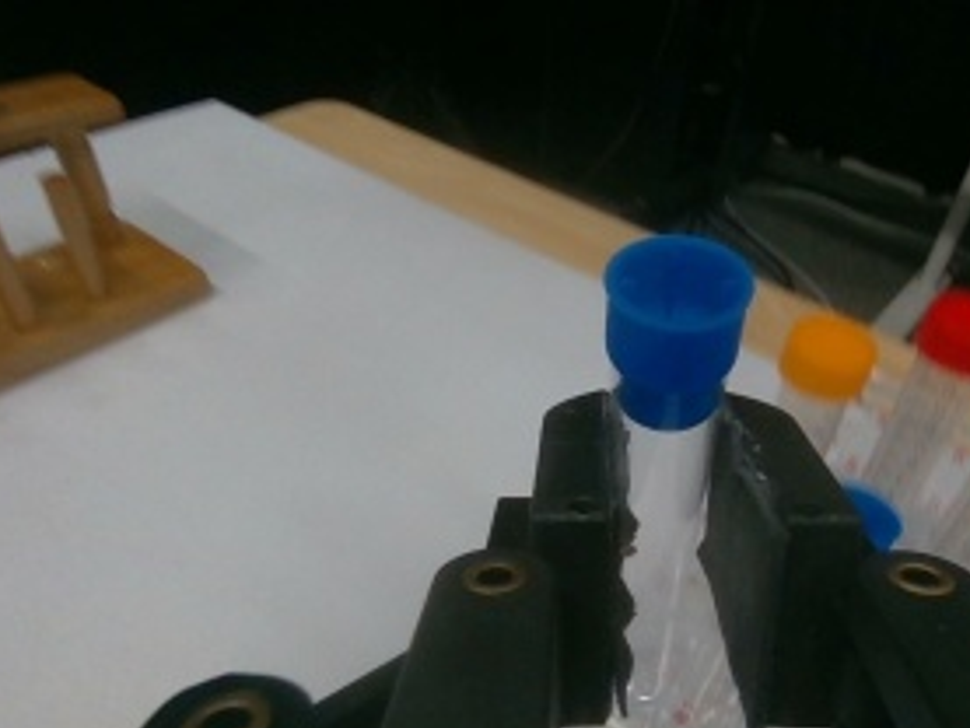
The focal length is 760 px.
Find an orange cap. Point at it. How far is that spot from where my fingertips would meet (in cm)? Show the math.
Where the fingertips would meet: pixel (647, 463), depth ≈ 11.2 cm
Orange cap: pixel (828, 358), depth ≈ 17.2 cm
Ahead = object depth - fingertip depth = 17.2 - 11.2 = 6.0 cm
Right of the fingertips ≈ 4.6 cm
Down from the fingertips ≈ -2.0 cm
Straight-line distance = sqrt(ahead^2 + right^2 + down^2) = sqrt(6.0^2 + 4.6^2 + (-2.0)^2) = 7.8 cm
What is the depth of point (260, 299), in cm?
36.7
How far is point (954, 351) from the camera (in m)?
0.175
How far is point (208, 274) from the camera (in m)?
0.377
